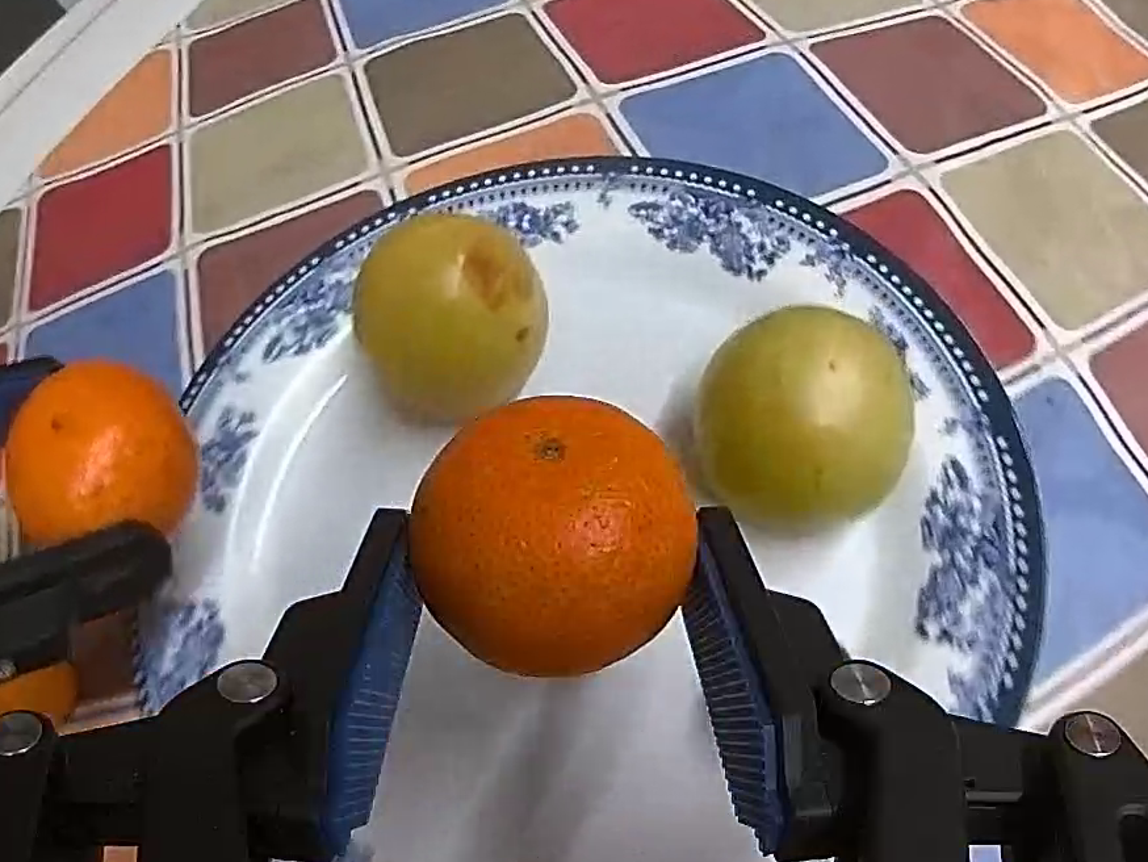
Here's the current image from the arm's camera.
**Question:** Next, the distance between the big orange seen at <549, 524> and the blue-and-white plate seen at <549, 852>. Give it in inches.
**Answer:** 4 inches

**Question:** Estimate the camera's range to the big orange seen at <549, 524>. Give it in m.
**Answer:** 0.10 meters

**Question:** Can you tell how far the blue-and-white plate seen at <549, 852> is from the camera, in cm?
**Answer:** 14 centimeters

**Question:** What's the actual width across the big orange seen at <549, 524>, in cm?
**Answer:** 4 centimeters

